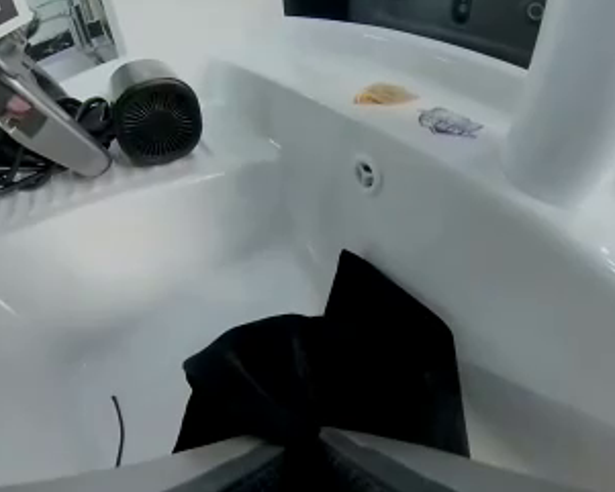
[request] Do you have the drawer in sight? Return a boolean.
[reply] false
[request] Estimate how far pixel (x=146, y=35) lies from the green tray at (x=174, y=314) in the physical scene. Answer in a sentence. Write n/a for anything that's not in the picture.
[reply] n/a
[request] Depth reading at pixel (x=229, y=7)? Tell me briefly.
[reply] Depth: 0.370 m.
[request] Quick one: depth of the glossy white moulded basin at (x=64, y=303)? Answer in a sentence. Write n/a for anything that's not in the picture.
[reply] That's 0.208 m.
